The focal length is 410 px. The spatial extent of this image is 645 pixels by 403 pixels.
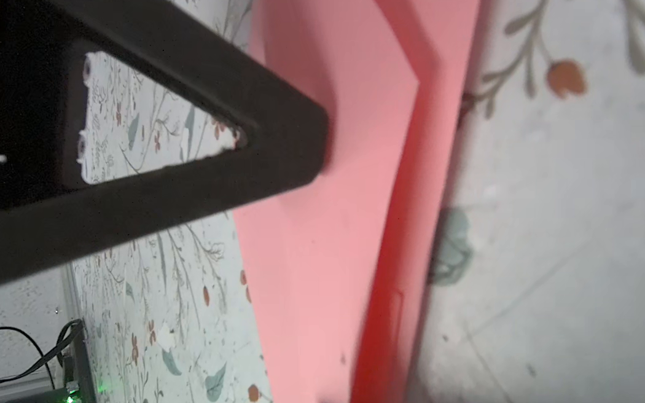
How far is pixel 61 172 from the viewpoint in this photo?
103 millimetres

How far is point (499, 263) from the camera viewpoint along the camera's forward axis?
7.0 cm

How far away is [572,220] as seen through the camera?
0.197 ft

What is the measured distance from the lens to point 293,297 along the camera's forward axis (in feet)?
0.378

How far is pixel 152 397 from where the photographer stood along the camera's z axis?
0.243 metres

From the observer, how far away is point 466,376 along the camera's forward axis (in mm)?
75

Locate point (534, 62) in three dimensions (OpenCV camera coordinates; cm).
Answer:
(3.4, -2.1, 6.5)

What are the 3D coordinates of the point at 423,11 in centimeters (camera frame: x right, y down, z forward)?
(2.0, -3.4, 7.9)

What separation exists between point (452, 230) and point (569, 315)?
2.4 cm

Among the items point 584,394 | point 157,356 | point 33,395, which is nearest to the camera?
point 584,394

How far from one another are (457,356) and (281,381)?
6.4 cm

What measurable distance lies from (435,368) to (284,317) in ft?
0.170

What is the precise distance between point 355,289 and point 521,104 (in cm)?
4.9

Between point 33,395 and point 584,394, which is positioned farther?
point 33,395

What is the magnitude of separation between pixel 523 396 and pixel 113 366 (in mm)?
344

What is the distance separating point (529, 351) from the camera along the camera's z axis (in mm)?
65

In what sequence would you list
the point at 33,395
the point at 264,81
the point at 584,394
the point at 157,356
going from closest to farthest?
1. the point at 584,394
2. the point at 264,81
3. the point at 157,356
4. the point at 33,395

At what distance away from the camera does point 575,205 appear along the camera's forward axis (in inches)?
2.35

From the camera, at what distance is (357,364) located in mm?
92

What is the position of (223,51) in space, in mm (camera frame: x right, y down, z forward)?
(-18, -25, 75)

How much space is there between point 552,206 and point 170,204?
0.208ft

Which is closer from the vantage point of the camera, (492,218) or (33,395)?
(492,218)

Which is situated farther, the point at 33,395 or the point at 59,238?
the point at 33,395
